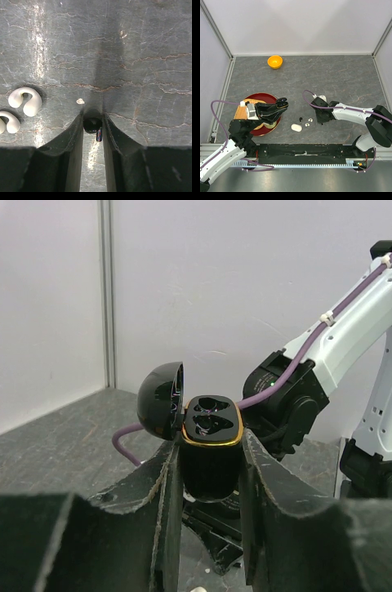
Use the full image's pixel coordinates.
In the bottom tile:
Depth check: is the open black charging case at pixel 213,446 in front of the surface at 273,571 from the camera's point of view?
No

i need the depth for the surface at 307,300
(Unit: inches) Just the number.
29.0

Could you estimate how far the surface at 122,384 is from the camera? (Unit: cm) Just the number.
106.6

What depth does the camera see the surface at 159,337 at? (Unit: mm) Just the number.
947

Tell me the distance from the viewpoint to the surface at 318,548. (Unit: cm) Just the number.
4.2

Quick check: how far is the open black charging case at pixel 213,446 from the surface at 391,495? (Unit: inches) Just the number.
18.1

